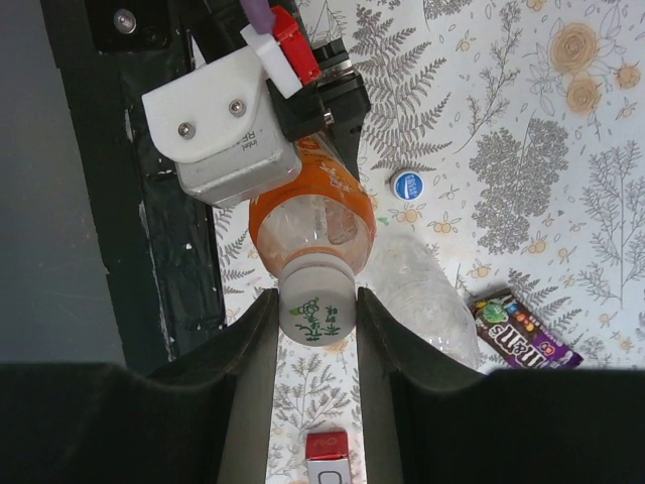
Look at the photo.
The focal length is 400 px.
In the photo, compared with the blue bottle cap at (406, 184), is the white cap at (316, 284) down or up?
Down.
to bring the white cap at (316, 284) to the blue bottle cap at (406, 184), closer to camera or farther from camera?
Farther.
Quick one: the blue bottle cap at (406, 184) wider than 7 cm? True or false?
False.
